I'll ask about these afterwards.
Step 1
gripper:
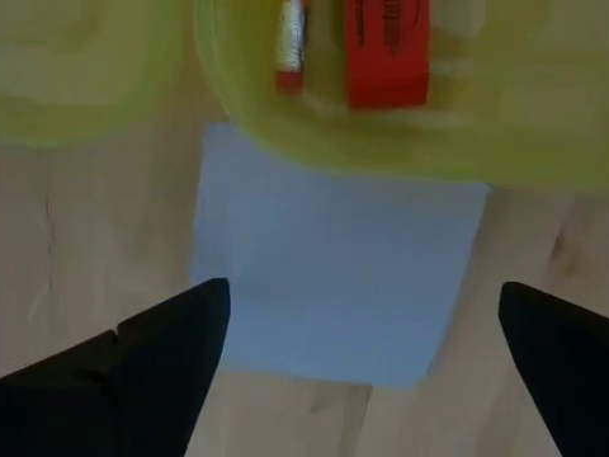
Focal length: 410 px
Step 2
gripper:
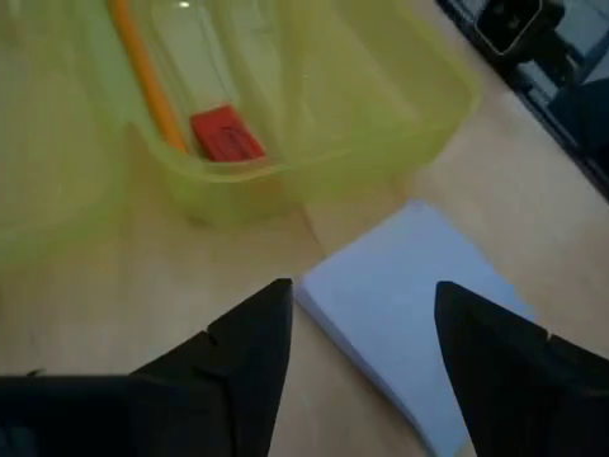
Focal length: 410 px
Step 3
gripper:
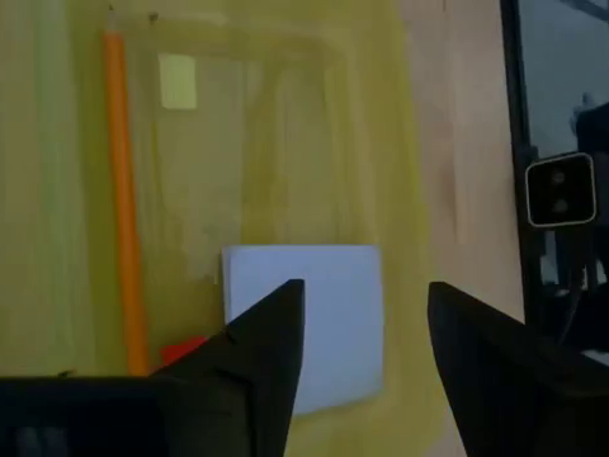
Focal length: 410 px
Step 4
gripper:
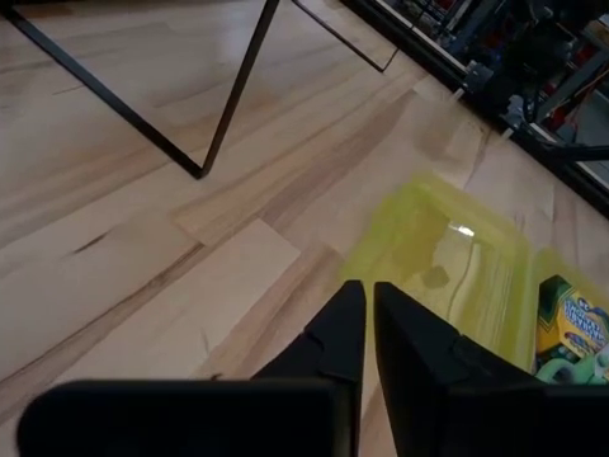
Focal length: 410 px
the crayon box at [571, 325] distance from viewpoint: 0.338 m
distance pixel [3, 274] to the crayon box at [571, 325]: 0.405 m
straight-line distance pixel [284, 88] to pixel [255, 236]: 0.217 m
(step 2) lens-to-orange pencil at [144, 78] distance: 0.199 m
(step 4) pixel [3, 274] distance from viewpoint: 0.210 m
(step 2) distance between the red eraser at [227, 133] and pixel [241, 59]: 0.075 m
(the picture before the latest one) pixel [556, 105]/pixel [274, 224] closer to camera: pixel [274, 224]
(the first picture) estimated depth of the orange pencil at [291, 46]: 0.098 m
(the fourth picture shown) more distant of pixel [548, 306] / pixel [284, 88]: pixel [284, 88]
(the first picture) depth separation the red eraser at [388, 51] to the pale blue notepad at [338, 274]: 0.025 m
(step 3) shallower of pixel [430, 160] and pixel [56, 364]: pixel [56, 364]
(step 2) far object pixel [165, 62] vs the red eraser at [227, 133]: pixel [165, 62]
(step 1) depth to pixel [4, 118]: 0.108 m
